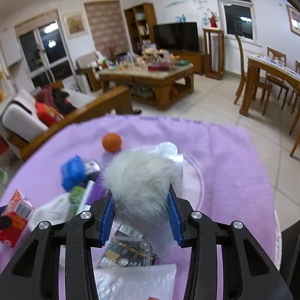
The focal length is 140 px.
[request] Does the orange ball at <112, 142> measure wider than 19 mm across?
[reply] yes
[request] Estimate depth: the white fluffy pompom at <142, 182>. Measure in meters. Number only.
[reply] 0.102
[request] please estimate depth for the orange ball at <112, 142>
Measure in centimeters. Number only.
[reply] 25.5
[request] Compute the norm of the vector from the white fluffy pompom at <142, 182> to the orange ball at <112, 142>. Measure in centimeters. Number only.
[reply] 16.7
